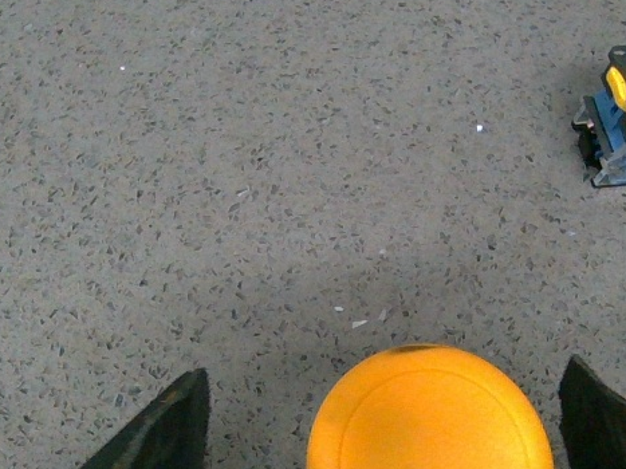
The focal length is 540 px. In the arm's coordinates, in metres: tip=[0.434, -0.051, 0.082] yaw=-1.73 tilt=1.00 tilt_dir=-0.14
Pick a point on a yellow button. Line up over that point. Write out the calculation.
Yellow button: at (429, 461)
Where the gripper would land: (373, 381)
Gap right in the image ≈ 0.006 m
Gap up in the image ≈ -0.017 m
Image right, in the arm's axes = (cos(yaw), sin(yaw)) = (cos(-1.73), sin(-1.73)) = (-0.159, -0.987)
Image up, in the arm's axes = (-sin(yaw), cos(yaw)) = (0.987, -0.159)
Move = gap right × image right + gap up × image up = 0.006 × (-0.159, -0.987) + (-0.017) × (0.987, -0.159) = (-0.018, -0.003) m
New position = tip + move = (0.434, -0.051) + (-0.018, -0.003) = (0.416, -0.054) m
Distance to move = √((-0.018)² + (-0.003)²) = 0.018 m
Lined up already (within 0.02 m)? 0.018 < 0.02, so yes
